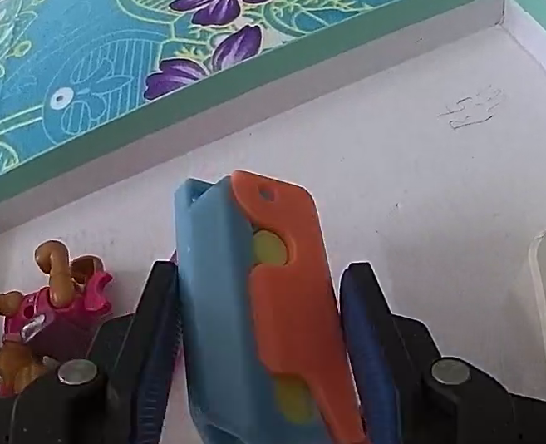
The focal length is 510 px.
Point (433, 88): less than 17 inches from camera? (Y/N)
Y
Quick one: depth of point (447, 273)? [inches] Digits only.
6.1
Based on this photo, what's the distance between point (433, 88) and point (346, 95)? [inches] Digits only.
1.4
